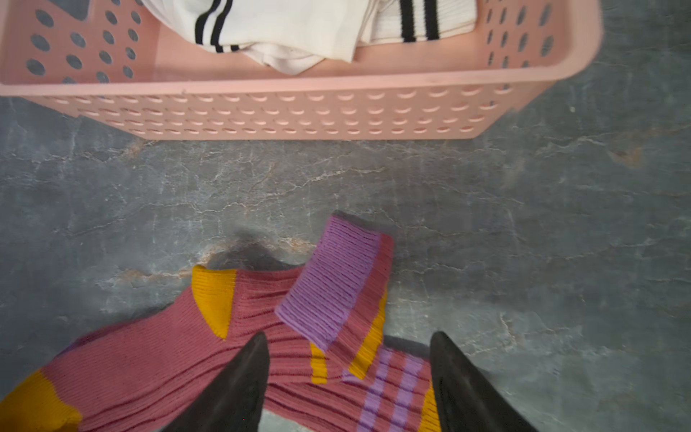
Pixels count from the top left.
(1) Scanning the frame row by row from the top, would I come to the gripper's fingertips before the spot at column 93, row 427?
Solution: yes
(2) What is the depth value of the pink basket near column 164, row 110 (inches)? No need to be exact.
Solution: 6 inches
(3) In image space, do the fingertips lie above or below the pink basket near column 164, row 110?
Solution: below
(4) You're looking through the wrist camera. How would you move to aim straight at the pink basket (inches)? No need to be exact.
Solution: 4 inches to the left, 3 inches up
